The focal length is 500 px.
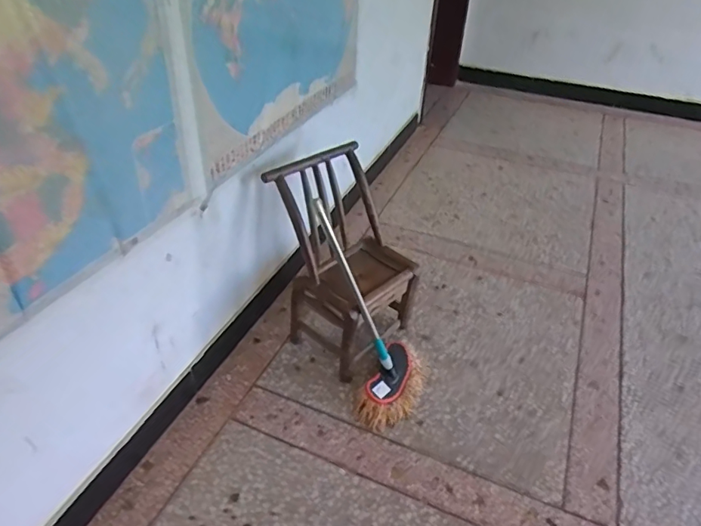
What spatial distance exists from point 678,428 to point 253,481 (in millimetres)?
1358

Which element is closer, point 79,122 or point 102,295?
point 79,122

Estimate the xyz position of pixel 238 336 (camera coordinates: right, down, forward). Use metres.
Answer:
(-0.403, 0.265, 1.787)

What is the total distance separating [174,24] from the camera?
3.659 feet

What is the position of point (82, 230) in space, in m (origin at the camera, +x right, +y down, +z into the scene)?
(-0.562, -0.069, 1.037)

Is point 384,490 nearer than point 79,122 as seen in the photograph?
No

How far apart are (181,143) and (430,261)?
1298mm

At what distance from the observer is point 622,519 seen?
138.3 centimetres

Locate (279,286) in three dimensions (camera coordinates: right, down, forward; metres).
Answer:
(-0.281, 0.094, 1.956)

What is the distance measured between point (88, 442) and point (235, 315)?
59.2cm

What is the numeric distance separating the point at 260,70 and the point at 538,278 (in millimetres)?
1443

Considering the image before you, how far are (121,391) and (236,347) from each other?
54.4 centimetres

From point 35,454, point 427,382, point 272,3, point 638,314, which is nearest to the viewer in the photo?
point 35,454

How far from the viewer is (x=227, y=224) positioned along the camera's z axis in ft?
5.112

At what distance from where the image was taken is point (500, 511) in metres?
1.381

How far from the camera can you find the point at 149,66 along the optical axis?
1.091 meters

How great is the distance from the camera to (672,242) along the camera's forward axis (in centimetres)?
245.7

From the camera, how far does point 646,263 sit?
232.3 cm

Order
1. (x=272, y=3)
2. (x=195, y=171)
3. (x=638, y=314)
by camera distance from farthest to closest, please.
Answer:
(x=638, y=314) → (x=272, y=3) → (x=195, y=171)

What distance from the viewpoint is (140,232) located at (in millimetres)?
1217

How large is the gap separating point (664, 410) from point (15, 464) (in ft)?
6.152

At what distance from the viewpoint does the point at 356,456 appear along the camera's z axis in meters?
1.481
